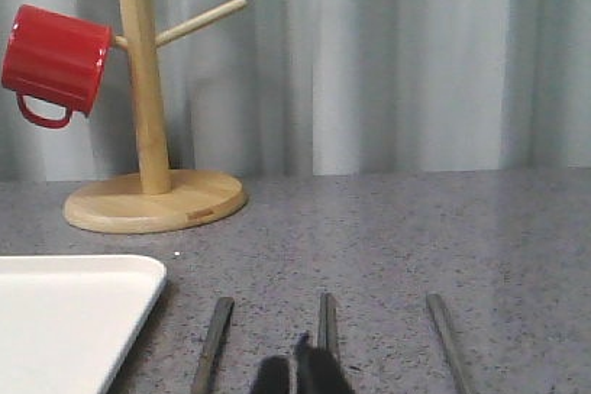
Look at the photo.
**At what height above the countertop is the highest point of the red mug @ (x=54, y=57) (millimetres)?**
Its top is 156 mm up.

